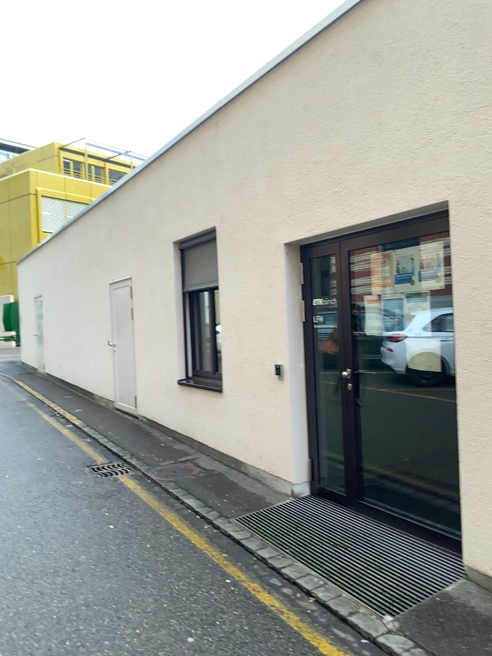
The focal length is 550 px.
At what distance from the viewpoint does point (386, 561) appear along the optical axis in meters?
3.38

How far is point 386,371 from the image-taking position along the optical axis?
3887 mm

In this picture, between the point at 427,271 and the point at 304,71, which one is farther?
the point at 304,71

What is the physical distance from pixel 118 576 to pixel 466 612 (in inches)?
78.6

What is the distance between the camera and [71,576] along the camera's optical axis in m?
3.34

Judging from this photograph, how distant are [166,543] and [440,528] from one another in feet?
6.08

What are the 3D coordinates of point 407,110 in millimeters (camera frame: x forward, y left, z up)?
(3369, -1003, 1300)

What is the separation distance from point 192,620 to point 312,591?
28.3 inches

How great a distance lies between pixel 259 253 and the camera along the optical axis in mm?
4895

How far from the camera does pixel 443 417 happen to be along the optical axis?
11.1 feet

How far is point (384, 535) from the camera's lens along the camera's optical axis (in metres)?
3.69

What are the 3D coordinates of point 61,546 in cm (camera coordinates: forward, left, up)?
(379, 127, -156)

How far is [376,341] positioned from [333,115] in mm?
1668

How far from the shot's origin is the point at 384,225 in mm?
3783

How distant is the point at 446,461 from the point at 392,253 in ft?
4.66

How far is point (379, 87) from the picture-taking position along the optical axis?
357cm

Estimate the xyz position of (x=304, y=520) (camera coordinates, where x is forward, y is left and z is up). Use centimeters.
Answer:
(409, -45, -150)

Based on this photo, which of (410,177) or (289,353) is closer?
(410,177)

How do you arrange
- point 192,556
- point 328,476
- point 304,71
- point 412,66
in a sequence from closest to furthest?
point 412,66, point 192,556, point 304,71, point 328,476

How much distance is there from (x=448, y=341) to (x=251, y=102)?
2900mm

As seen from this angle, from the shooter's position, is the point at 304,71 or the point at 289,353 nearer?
the point at 304,71

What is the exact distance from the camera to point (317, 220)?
4156 millimetres

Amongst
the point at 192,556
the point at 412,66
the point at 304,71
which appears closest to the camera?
the point at 412,66
